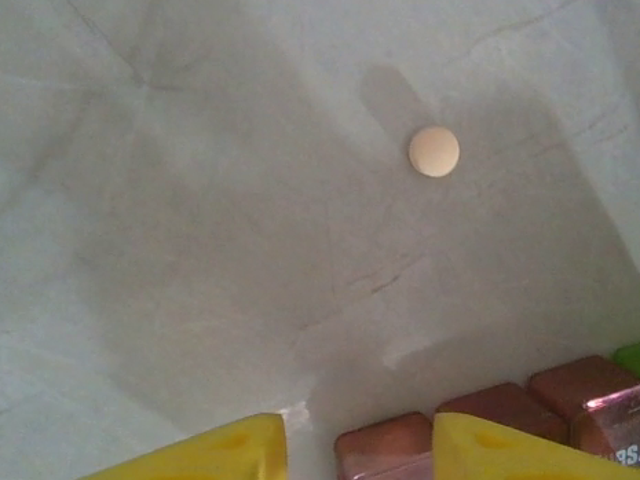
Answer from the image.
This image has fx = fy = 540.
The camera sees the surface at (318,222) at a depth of 0.125m.
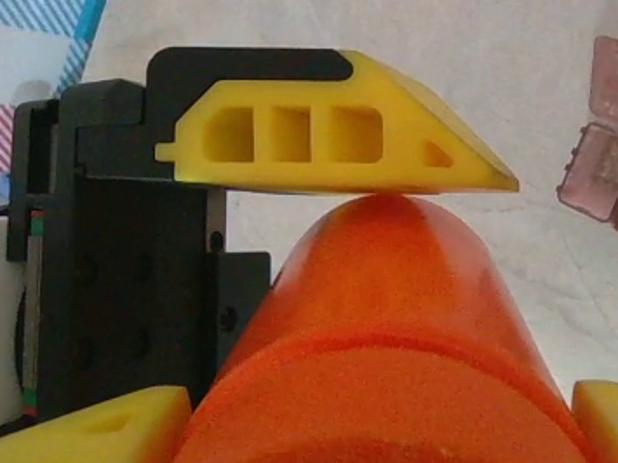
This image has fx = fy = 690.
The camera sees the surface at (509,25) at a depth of 0.336m.
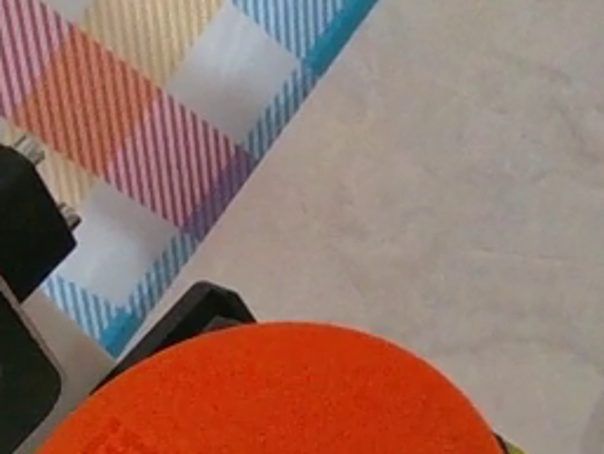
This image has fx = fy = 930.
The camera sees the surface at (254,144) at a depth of 0.798m.
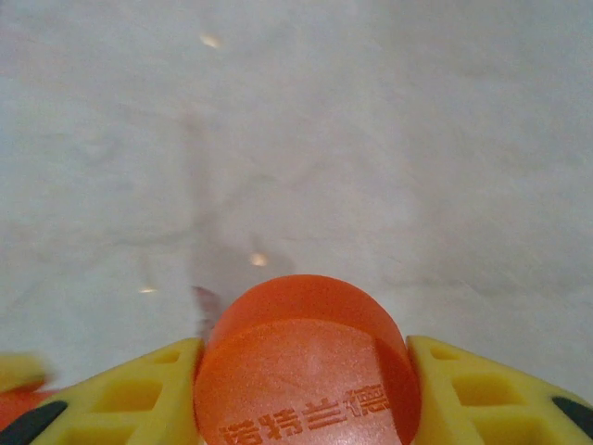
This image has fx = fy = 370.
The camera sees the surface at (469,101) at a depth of 0.258m.
